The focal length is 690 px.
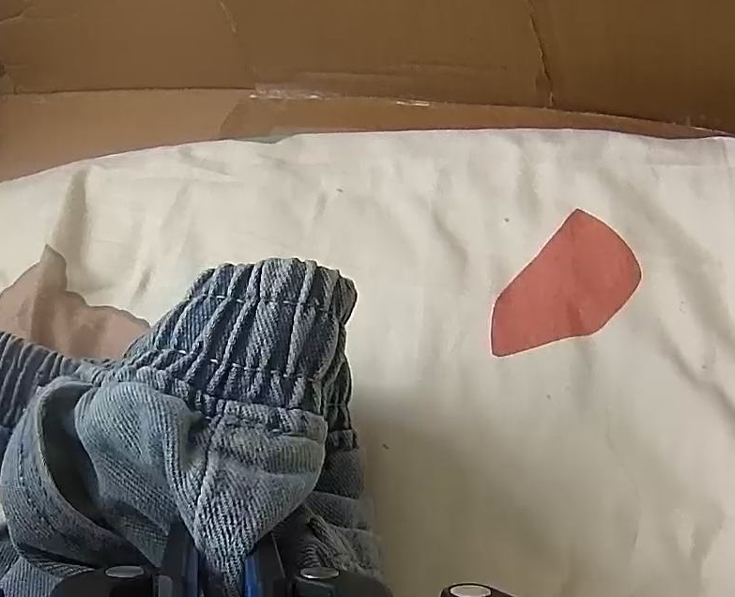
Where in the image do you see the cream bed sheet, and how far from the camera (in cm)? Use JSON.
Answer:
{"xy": [653, 474], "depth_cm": 23.1}

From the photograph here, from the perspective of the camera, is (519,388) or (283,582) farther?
(519,388)

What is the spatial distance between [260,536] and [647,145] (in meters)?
0.284

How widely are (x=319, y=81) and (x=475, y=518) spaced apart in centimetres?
31.1

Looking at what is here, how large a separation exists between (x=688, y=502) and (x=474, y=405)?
0.091m

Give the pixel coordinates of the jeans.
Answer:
(81, 455)

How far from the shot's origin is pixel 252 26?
43.8 cm

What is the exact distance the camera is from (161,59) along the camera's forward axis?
0.500 metres

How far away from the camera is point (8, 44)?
560 millimetres

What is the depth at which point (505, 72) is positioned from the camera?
1.239 feet

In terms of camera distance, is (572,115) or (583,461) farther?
(572,115)

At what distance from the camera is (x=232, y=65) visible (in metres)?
0.474

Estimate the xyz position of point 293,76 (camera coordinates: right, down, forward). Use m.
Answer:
(-0.045, -0.151, 0.457)

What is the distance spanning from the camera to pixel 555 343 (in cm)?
27.6

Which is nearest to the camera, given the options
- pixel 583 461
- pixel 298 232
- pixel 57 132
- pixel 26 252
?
pixel 583 461

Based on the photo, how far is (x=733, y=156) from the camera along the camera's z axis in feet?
0.965

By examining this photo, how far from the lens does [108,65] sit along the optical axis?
53.1 cm

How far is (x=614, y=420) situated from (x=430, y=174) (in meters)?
0.162

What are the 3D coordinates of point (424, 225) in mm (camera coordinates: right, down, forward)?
(28, -35, 334)
